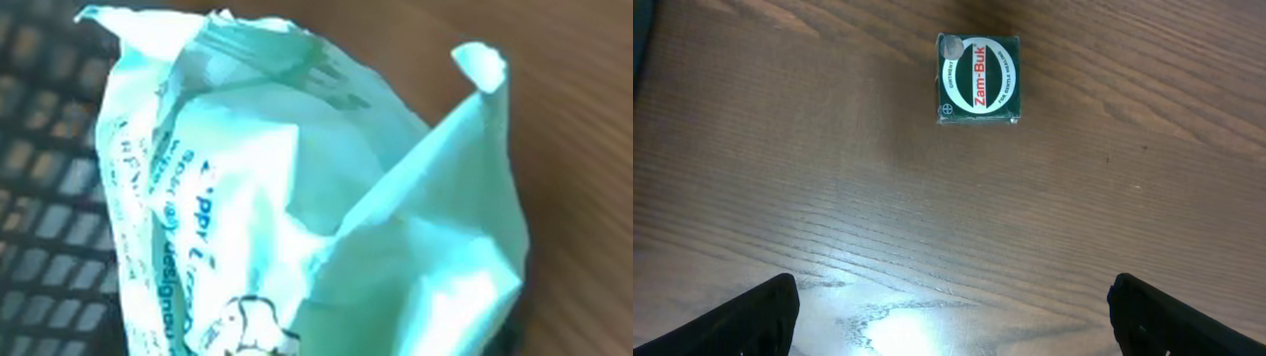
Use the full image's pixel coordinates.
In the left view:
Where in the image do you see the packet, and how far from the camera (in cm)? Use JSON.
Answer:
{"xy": [284, 254], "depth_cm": 7.2}

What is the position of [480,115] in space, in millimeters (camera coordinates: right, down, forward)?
(17, -7, 82)

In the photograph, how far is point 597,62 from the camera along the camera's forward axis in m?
0.372

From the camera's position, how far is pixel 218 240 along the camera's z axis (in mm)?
75

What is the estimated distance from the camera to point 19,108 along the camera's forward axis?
44.5 cm

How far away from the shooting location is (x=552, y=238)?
36.1 cm

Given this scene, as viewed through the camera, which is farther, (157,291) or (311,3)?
(311,3)

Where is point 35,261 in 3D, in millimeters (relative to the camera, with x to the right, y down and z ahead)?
(-192, 57, 506)

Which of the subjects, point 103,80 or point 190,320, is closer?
point 190,320

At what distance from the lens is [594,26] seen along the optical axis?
0.379 metres

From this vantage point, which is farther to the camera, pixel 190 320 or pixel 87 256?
pixel 87 256

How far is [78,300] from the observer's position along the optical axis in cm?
54.4

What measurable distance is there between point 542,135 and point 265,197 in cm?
32.8

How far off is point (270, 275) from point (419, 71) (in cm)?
39.8

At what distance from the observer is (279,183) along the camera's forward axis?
74 millimetres

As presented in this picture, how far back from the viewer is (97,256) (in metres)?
0.533

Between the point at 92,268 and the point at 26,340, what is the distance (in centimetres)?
7.3

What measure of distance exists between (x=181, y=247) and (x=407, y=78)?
396 mm
